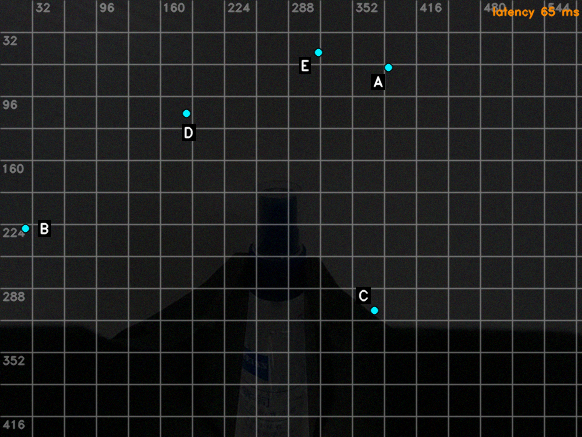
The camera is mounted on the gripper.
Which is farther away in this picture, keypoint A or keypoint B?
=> Looks like keypoint A.
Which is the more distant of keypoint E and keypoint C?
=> I'd go with keypoint C.
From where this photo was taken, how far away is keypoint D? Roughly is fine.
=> Somewhere near 185 mm.
